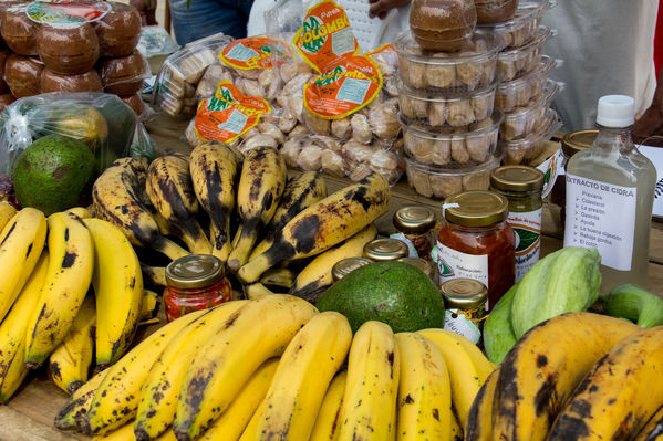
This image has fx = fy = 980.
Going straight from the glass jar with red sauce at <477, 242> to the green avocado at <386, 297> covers 0.4ft.
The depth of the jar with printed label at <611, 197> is 3.6ft.
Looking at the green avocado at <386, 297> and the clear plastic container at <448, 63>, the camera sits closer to the green avocado.
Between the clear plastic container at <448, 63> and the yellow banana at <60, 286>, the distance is 1.9ft.
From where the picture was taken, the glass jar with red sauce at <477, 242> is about 3.5ft away.
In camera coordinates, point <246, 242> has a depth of 4.0ft.
